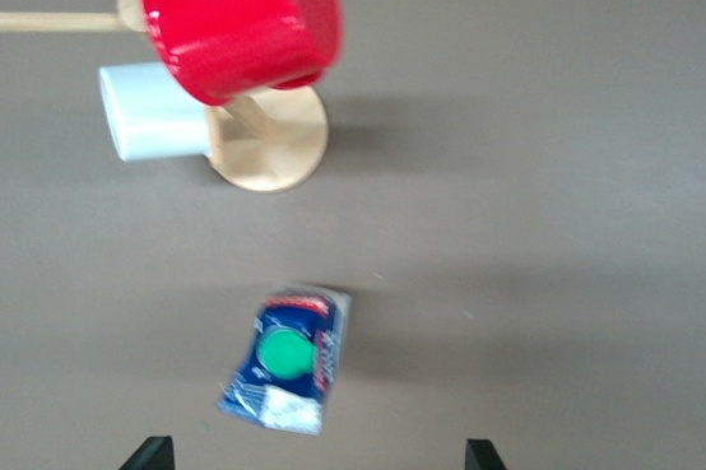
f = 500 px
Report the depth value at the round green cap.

around 0.325 m

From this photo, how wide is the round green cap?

around 0.037 m

